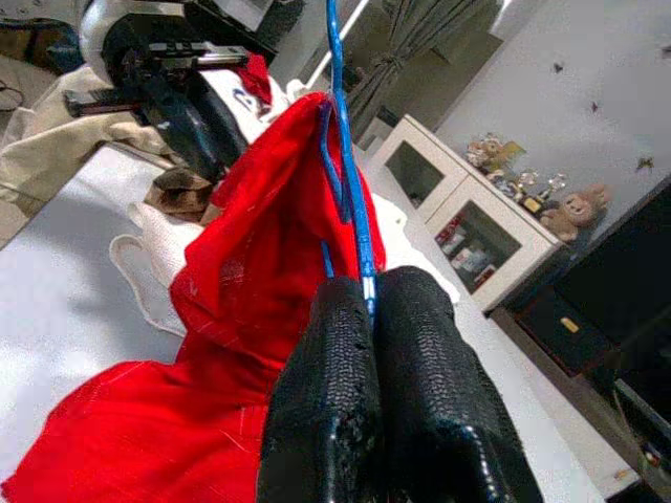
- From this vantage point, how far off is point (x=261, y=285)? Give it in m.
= 0.226
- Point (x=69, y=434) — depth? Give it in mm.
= 192
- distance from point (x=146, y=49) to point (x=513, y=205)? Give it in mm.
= 1260
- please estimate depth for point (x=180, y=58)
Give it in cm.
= 24.9
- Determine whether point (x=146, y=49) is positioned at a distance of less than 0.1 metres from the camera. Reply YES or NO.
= NO
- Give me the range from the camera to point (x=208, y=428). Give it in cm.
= 22.2
